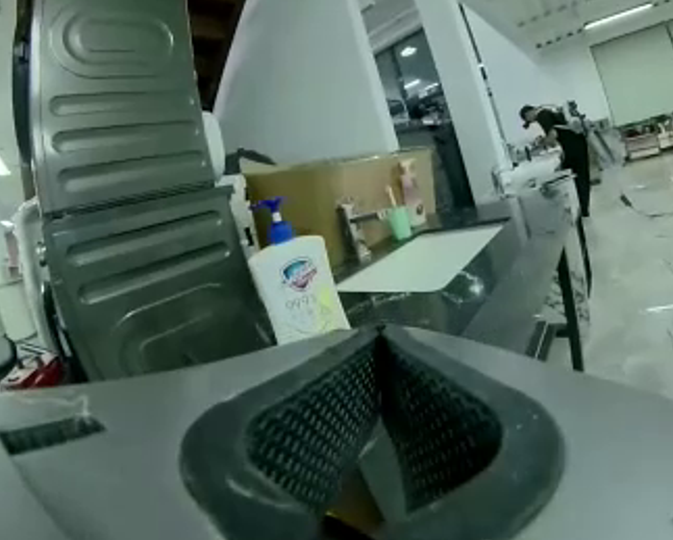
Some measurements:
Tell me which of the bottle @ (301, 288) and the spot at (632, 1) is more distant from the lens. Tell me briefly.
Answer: The spot at (632, 1), I'd say.
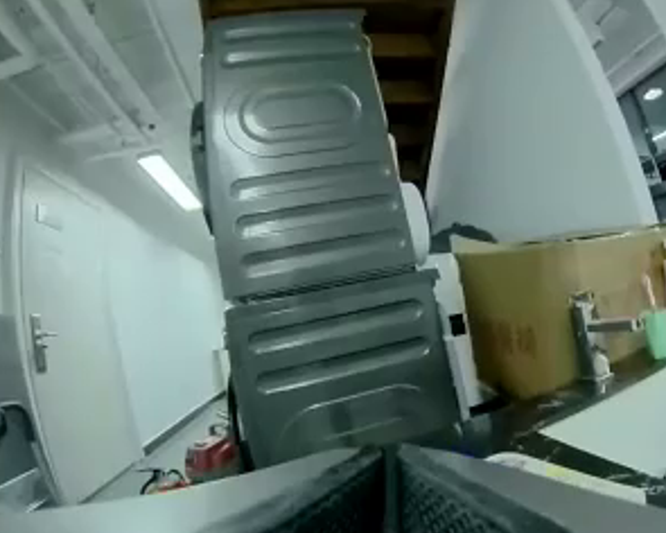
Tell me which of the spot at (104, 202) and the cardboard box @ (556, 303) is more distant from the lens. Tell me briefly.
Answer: The spot at (104, 202), I'd say.
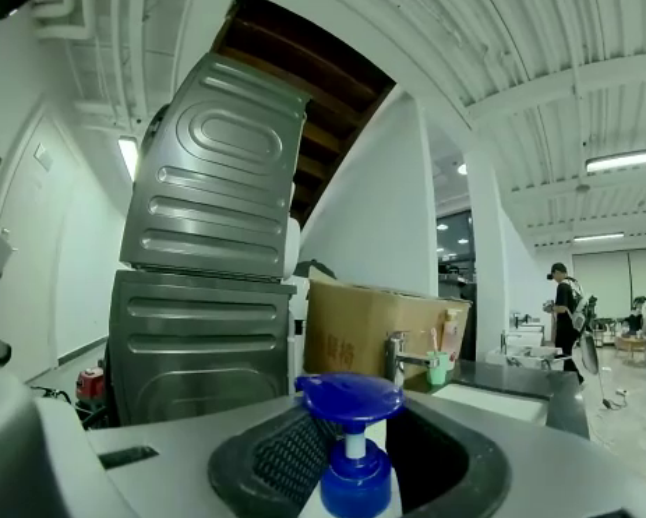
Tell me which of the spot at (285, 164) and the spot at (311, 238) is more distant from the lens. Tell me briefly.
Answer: The spot at (311, 238), I'd say.
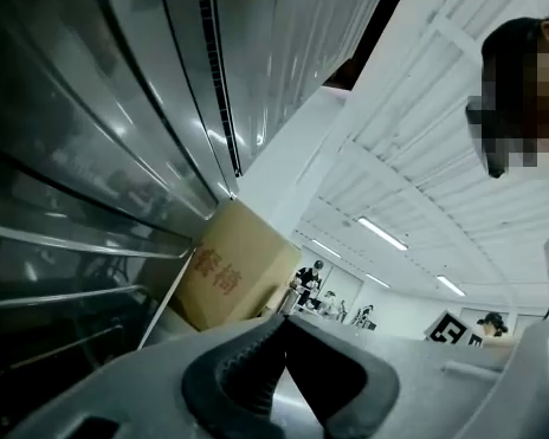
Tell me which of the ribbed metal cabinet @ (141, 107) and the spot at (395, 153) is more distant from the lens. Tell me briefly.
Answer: The spot at (395, 153), I'd say.
